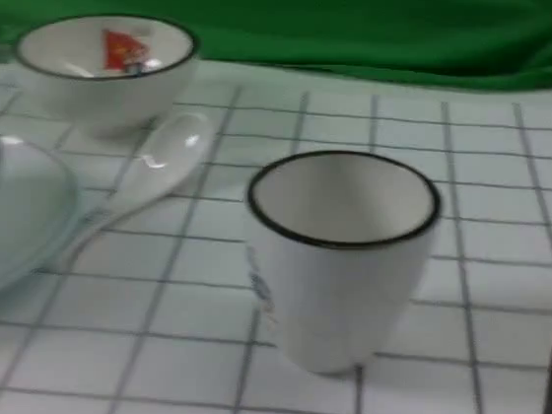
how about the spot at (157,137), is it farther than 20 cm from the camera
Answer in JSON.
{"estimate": true}
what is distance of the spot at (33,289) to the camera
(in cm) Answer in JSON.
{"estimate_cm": 41.5}
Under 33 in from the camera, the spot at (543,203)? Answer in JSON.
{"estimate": true}
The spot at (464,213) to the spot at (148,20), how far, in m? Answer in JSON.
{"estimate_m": 0.247}
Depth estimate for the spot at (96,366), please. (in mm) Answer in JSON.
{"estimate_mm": 372}
